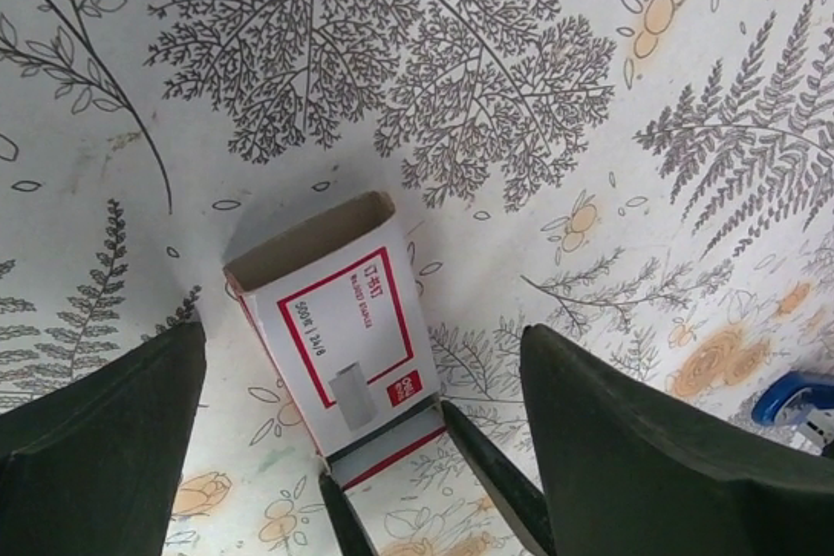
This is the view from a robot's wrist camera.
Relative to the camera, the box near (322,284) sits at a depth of 14.5 centimeters.
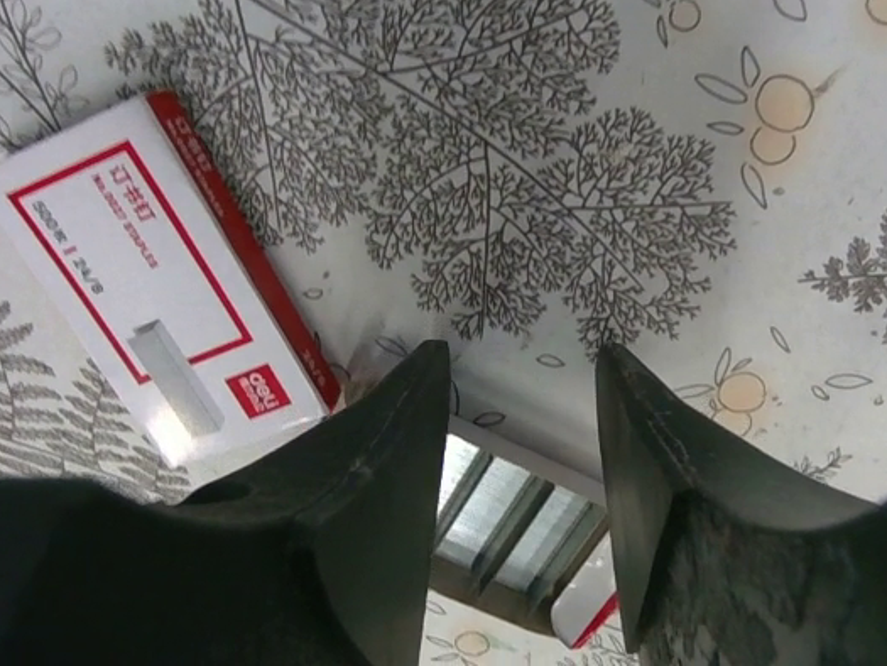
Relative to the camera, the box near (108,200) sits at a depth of 12.9 centimeters.
